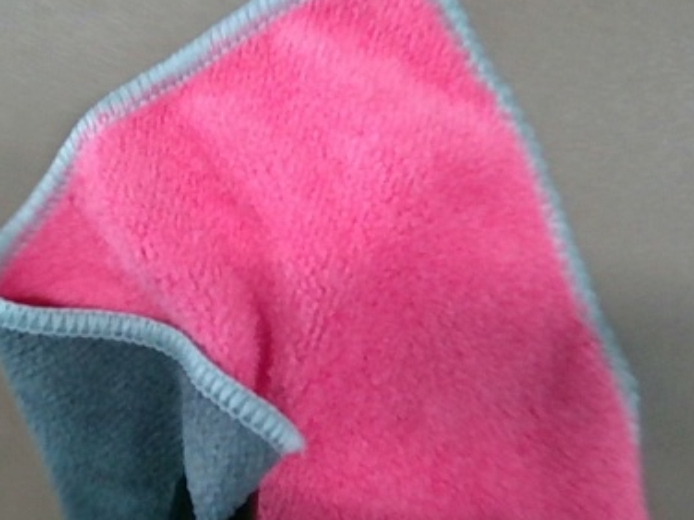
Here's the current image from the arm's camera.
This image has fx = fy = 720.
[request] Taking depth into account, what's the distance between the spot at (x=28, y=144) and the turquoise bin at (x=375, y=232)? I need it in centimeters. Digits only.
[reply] Not in frame
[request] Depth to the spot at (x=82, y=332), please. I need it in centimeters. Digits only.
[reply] 14.6
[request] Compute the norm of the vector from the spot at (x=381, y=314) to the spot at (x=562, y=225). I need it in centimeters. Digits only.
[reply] 4.4
